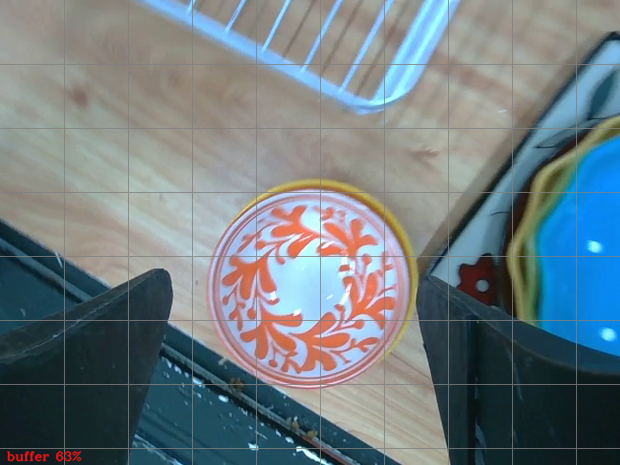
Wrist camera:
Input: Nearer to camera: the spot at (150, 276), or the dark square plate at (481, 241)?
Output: The spot at (150, 276)
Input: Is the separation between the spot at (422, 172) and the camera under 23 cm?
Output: No
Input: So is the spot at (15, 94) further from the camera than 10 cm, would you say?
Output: Yes
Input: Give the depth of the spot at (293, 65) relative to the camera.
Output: 30.2 cm
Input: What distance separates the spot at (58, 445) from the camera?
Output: 8.3 cm
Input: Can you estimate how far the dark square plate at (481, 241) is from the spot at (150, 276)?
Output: 22.2 cm
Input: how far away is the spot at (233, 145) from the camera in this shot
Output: 30.8 cm
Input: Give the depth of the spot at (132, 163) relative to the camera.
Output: 31.6 cm
